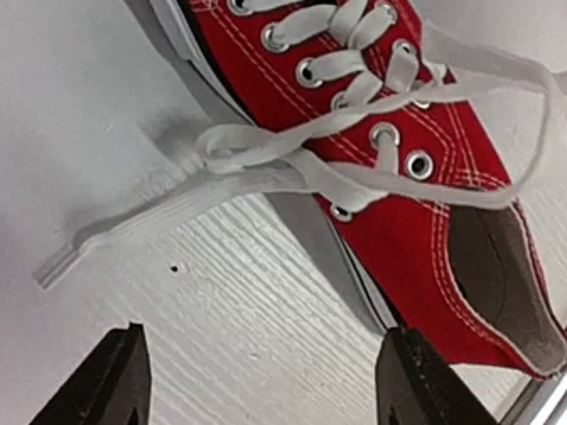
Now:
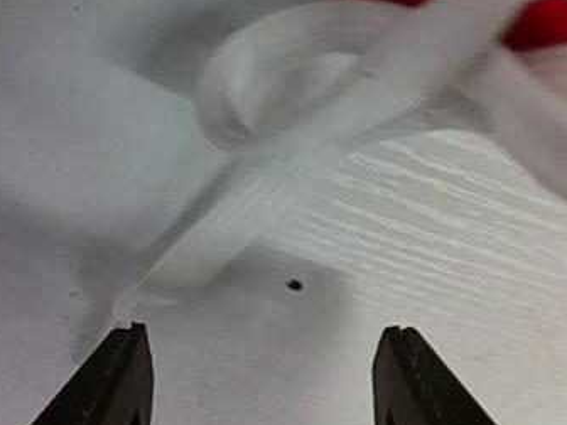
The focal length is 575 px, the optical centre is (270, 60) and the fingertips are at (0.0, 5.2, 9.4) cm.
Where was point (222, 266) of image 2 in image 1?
[143, 242]
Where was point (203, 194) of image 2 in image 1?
[154, 199]
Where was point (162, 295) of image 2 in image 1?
[111, 245]
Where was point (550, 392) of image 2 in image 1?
[289, 400]
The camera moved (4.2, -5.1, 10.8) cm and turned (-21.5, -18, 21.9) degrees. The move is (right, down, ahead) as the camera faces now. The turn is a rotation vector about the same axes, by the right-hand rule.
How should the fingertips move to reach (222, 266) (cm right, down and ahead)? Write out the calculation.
Match in image 1: (143, 242)
Lens distortion: large, but it has little effect on this depth
With the camera's turn undone = (143, 242) rotated by (21.5, 18, -21.9) degrees = (358, 22)
Parallax in y = 22 - 266 = -244 px
Pixels from centre = 22 - 60 = -38 px
Depth = (focal length · move down - pixels from centre · move ahead) / parallax = (575 · (-5.1) - (-38) · 10.8) / (-244) = (-2932.5 - (-410.4)) / (-244) = -2522.1 / (-244) = 10.3 cm
Right of the camera ≈ -0.9 cm
Down from the camera ≈ 3.9 cm
From the fingertips = (right, down, depth) - fingertips = (-0.9, 3.9, 10.3) - (0.0, 5.2, 9.4) = (-0.9, -1.3, 0.9) cm
Is that point where the fingertips would close? maybe
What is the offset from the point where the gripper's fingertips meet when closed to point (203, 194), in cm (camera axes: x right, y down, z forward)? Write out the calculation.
Match in image 1: (154, 199)
Lens distortion: small
With the camera's turn undone = (154, 199) rotated by (21.5, 18, -21.9) degrees = (352, -19)
Parallax in y = -19 - 194 = -213 px
Pixels from centre = -19 - 60 = -79 px
Depth = (focal length · move down - pixels from centre · move ahead) / parallax = (575 · (-5.1) - (-79) · 10.8) / (-213) = (-2932.5 - (-853.2)) / (-213) = -2079.3 / (-213) = 9.8 cm
Right of the camera = (x - centre x) · depth / focal length = (203 - 270) · 9.8 / 575 = -1.1 cm
Down from the camera = (y - centre y) · depth / focal length = (194 - 60) · 9.8 / 575 = 2.3 cm
From the fingertips = (right, down, depth) - fingertips = (-1.1, 2.3, 9.8) - (0.0, 5.2, 9.4) = (-1.1, -2.9, 0.4) cm
Is that point where the fingertips would close? no
